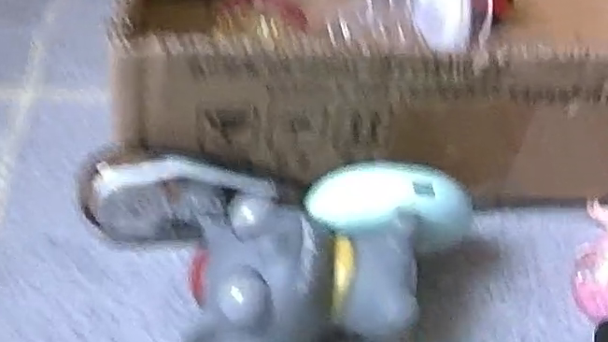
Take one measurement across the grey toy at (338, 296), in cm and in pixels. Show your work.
Actual size ~ 6.7 cm
Opposite edges: (199, 279), (417, 306)
Size in the image = sqrt((417 - 199)**2 + (306 - 279)**2) = 220 px
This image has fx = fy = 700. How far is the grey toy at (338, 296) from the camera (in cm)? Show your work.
Distance = focal length * actual size / size in the image = 700 * 6.7 / 220 = 21.3 cm
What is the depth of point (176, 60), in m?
0.214
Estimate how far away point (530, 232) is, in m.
0.269
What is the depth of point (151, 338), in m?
0.226
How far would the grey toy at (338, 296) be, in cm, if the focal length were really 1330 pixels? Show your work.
Distance = focal length * actual size / size in the image = 1330 * 6.7 / 220 = 40.5 cm
